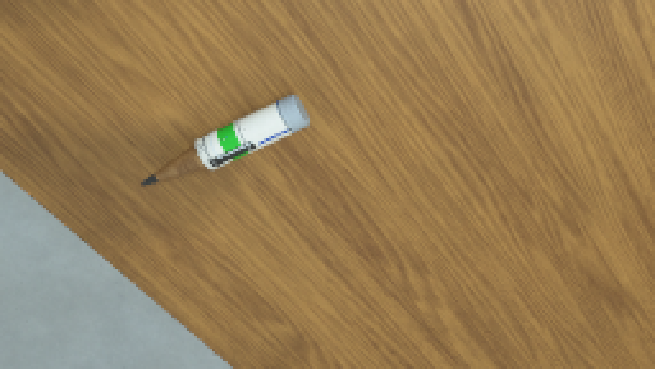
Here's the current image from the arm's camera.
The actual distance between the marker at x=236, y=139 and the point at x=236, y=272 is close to 3.5 inches.
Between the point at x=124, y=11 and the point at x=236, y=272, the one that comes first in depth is the point at x=124, y=11.
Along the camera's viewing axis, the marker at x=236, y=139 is 11.8 inches out.
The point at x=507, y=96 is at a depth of 11.9 inches.
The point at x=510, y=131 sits 12.3 inches from the camera.
